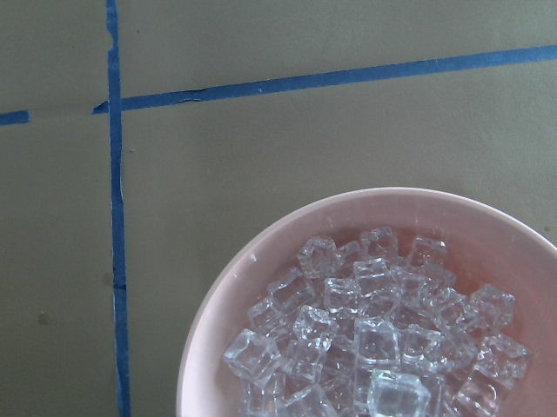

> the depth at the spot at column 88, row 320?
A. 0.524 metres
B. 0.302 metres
B
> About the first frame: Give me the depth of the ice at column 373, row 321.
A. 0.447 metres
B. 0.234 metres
B
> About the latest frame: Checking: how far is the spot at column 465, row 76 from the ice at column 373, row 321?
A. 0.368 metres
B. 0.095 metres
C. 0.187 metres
C
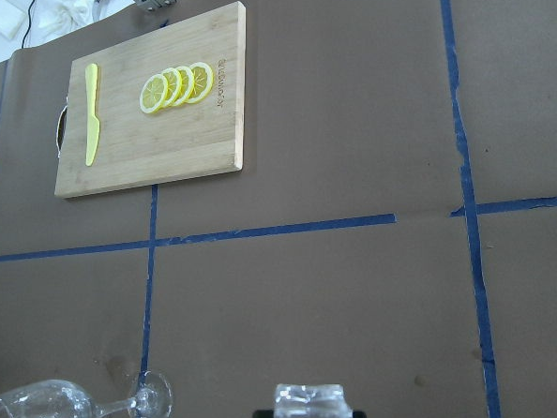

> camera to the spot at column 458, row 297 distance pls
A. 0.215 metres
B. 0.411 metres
B
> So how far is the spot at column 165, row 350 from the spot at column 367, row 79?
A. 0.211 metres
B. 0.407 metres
B
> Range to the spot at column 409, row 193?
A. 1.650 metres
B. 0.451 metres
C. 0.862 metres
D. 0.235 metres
B
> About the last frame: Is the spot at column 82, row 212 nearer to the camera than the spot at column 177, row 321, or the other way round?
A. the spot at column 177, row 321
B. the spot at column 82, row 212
A
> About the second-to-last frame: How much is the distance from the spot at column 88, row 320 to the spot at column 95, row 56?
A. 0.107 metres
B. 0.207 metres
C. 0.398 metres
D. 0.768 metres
B
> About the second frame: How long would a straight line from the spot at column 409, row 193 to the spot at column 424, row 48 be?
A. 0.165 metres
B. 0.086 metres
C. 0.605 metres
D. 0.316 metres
A
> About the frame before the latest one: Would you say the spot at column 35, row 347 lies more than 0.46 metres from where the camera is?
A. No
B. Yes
A
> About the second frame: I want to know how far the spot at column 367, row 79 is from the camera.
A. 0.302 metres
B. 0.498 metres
B
